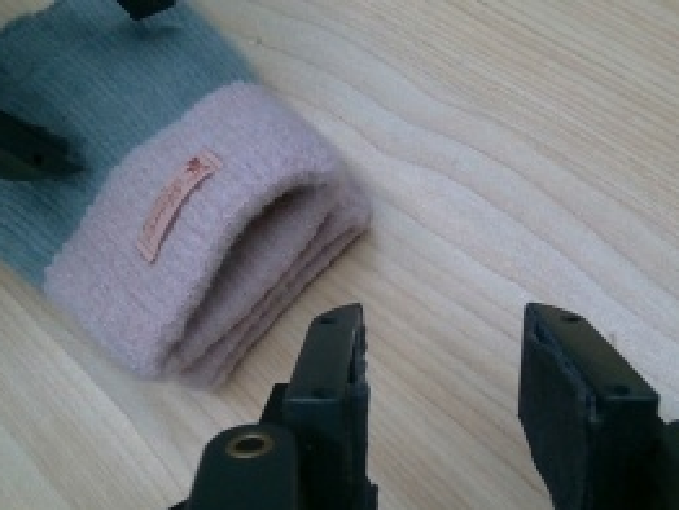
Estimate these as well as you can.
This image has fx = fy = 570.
**Question:** is the pink ribbed cuff over 60 millimeters wide
(Y/N)
**Answer:** Y

**Question:** Please report the distance between the lens and the small pink label. [millimeters] No need to be exact. Leave out the unit.
**Answer:** 146

**Question:** Depth reading at the pink ribbed cuff? [millimeters] No need to be exact. Leave out the unit.
**Answer:** 139

**Question:** I need the actual distance from the small pink label @ (x=203, y=164) to the pink ribbed cuff @ (x=177, y=311), not the on-screen one. [millimeters] No need to be exact. Leave out the unit.
**Answer:** 39

